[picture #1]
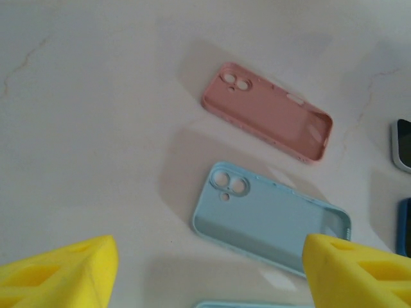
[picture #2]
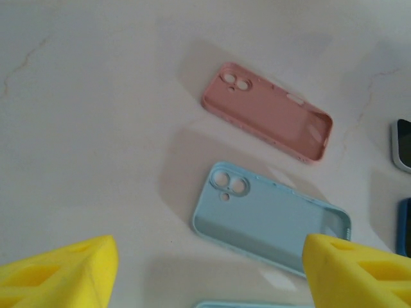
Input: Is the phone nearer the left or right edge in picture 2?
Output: right
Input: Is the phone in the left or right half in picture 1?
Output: right
